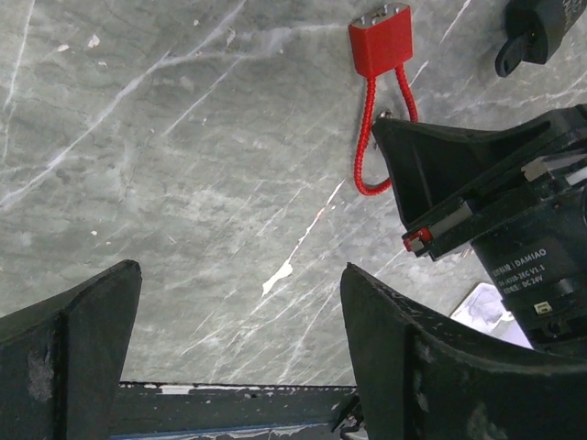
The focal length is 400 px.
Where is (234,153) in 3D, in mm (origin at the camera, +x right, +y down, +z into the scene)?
(-37, -41, 240)

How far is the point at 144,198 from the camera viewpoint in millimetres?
222

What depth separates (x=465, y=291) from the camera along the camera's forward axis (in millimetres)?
545

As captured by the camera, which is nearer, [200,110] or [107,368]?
[107,368]

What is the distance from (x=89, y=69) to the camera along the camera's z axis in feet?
0.570

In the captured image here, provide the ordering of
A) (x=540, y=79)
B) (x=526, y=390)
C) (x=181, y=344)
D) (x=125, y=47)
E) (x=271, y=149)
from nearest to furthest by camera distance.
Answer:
(x=526, y=390), (x=125, y=47), (x=271, y=149), (x=181, y=344), (x=540, y=79)

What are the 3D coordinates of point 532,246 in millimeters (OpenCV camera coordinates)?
(112, 12, 197)

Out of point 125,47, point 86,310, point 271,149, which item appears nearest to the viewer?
point 86,310

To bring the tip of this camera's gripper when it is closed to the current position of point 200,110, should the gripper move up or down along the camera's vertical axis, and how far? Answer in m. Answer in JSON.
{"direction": "up", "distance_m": 0.079}

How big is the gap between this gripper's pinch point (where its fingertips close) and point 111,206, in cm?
10.9

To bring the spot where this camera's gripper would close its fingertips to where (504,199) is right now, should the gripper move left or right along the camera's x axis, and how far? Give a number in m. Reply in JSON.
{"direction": "right", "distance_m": 0.117}

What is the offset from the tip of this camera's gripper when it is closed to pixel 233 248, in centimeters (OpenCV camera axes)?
(-2.3, 0.2, 13.3)

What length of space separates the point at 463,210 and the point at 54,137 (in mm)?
207

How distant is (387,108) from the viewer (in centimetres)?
29.0

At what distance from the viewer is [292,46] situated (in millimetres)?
224

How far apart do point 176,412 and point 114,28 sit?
31.7 centimetres

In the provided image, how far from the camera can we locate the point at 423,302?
49.6 centimetres

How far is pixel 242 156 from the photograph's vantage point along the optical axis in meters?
0.245

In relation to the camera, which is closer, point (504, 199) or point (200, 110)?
point (504, 199)

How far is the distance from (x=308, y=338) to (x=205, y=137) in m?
0.250

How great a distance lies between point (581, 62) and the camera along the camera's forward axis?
397 millimetres

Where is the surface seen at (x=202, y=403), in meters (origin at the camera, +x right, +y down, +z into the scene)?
(-0.085, 0.172, 0.361)

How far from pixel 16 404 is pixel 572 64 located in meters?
0.480

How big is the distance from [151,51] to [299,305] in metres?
0.248

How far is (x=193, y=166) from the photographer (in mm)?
230

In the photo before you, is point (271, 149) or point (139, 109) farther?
point (271, 149)

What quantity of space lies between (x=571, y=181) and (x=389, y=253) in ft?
0.724
